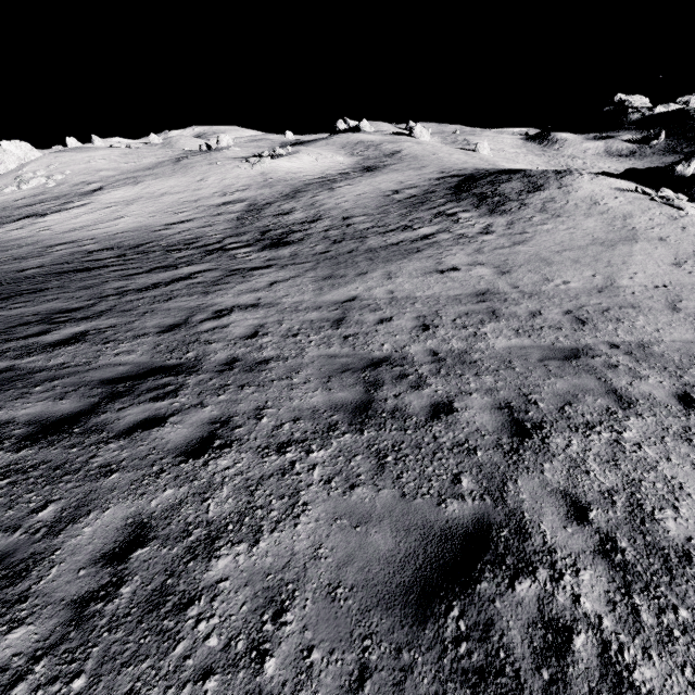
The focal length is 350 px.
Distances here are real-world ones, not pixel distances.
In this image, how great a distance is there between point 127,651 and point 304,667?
3.77 feet

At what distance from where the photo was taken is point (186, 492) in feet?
11.6

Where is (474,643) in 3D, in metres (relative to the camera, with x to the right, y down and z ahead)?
(0.85, 1.98, 2.32)

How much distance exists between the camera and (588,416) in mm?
4977

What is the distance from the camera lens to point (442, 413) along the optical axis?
507 cm

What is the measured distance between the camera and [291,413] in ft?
16.6

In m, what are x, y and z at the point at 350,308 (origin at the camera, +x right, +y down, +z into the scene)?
(0.08, -1.08, 9.74)

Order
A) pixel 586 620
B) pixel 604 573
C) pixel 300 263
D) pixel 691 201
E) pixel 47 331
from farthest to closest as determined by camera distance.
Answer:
pixel 691 201 > pixel 300 263 > pixel 47 331 > pixel 604 573 > pixel 586 620

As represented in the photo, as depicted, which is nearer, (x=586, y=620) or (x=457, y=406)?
(x=586, y=620)

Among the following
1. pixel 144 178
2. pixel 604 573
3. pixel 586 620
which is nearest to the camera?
pixel 586 620

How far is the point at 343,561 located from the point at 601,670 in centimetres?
180

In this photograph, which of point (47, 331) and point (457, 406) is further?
point (47, 331)

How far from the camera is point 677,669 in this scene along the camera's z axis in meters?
2.25

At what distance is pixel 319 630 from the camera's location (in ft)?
7.86

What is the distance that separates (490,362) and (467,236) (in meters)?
11.8

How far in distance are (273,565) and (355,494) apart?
1.05 m

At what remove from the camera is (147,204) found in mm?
29031

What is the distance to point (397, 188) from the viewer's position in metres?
29.0

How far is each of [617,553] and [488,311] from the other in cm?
723

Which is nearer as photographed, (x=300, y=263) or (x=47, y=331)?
(x=47, y=331)

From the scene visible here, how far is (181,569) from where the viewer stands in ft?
9.08

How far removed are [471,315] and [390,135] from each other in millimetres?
74246

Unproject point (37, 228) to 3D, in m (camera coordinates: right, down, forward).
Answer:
(-22.19, -8.51, 24.88)
